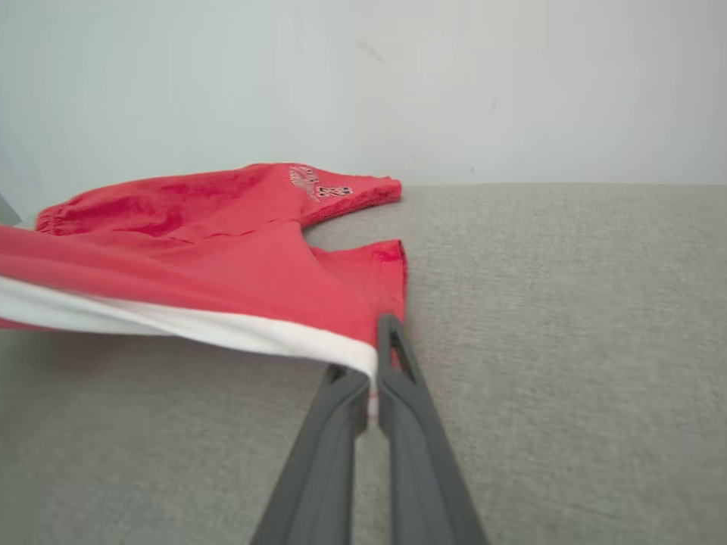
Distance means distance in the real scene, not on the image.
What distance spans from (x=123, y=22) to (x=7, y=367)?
63.9cm

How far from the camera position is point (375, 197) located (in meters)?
0.314

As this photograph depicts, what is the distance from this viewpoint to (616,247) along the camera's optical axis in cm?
20.5

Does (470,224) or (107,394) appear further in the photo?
(470,224)

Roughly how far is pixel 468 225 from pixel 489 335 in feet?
0.359

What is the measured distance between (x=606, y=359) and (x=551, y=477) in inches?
2.31

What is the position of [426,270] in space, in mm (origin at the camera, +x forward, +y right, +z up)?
(223, 37, 1)

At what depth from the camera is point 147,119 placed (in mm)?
746

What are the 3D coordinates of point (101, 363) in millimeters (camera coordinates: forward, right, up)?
(221, -160, -55)

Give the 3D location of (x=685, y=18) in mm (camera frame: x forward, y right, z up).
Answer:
(383, 347, 276)

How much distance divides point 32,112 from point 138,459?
985mm

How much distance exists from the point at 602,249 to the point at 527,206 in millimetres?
75

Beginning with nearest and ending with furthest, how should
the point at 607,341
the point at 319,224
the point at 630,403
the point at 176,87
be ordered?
the point at 630,403
the point at 607,341
the point at 319,224
the point at 176,87

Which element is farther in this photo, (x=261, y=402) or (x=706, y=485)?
(x=261, y=402)

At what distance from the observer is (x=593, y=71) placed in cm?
44.5

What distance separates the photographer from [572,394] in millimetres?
138

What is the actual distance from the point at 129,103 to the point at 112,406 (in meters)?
0.747

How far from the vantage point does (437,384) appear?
6.13 inches

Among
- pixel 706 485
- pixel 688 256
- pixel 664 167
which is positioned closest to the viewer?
pixel 706 485

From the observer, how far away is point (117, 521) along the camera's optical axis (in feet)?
0.464

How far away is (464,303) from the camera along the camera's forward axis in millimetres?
192

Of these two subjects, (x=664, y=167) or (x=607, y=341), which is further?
(x=664, y=167)

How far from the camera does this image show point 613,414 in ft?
0.420
